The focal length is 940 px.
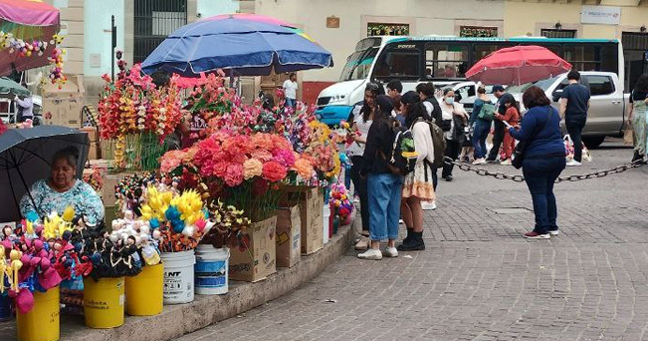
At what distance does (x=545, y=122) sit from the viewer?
10.7 meters

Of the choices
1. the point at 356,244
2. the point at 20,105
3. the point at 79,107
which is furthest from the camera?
the point at 20,105

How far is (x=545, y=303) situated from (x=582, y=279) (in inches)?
43.7

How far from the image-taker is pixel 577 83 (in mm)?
20471

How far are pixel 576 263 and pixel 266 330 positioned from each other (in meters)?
3.97

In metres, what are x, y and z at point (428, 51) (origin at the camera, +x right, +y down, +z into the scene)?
(2.71, -3.12, 25.15)

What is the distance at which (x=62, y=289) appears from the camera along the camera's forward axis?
6066 mm

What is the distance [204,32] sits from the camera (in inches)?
426

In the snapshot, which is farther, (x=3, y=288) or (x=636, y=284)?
(x=636, y=284)

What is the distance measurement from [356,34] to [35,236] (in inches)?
1004

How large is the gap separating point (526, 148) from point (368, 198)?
7.24ft

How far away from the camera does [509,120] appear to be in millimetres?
18710

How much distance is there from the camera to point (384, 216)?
9.69m

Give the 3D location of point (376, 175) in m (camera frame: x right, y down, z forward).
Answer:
(0.52, 0.06, 9.43)

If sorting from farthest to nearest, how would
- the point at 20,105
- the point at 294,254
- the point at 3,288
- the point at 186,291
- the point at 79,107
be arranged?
the point at 20,105 → the point at 79,107 → the point at 294,254 → the point at 186,291 → the point at 3,288

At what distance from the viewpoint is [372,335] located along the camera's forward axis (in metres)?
6.71

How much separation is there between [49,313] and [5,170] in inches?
58.1

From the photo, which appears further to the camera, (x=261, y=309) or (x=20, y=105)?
(x=20, y=105)

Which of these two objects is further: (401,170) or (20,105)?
(20,105)

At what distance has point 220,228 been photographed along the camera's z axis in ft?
23.3

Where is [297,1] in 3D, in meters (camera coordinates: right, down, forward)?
(-0.87, -5.30, 29.64)

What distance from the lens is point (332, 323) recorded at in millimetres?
7049

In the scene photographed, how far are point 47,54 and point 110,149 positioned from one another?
5.86 ft
